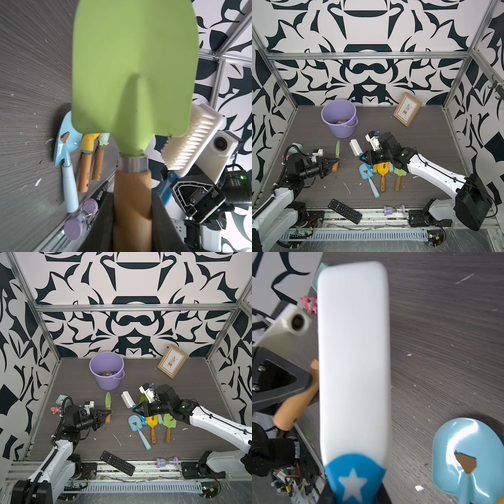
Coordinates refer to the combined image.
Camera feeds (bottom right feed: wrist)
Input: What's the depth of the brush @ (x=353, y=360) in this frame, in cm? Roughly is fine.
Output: 8 centimeters
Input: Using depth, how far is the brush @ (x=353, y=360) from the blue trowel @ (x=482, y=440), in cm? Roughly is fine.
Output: 19 centimeters
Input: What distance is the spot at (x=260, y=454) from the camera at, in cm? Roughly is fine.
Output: 33 centimeters
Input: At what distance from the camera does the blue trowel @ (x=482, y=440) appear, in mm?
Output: 211 millimeters
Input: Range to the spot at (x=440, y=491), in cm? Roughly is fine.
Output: 24 centimeters
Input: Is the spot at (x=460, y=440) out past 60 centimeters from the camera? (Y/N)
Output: N
